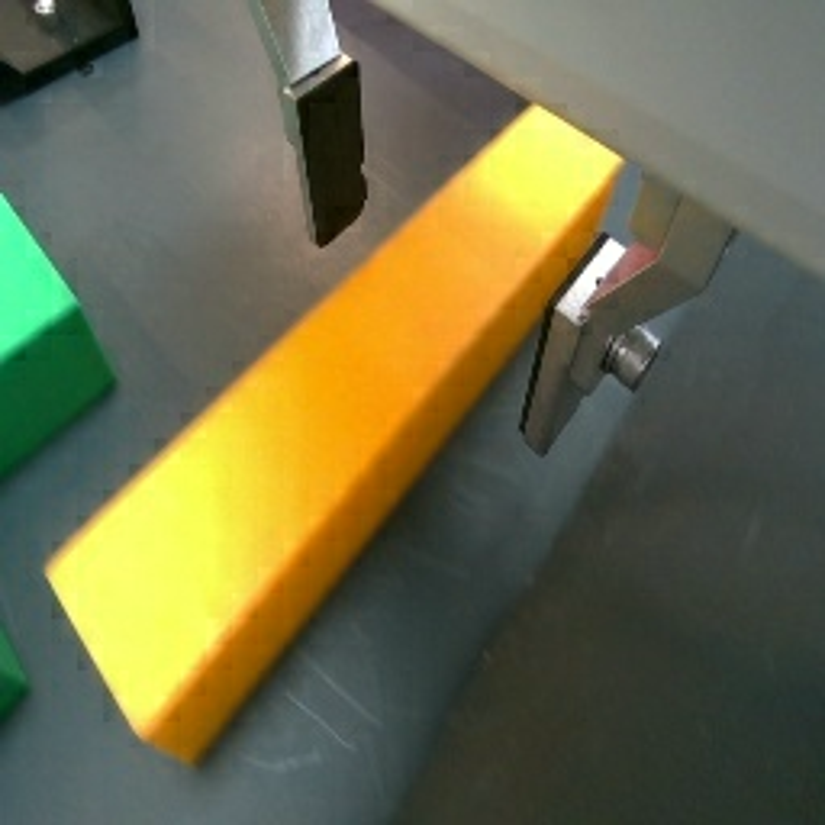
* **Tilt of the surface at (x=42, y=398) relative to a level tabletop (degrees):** 89
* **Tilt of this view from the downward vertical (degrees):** 33
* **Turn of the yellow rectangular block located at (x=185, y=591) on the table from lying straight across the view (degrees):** 48
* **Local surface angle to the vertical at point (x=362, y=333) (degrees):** 90
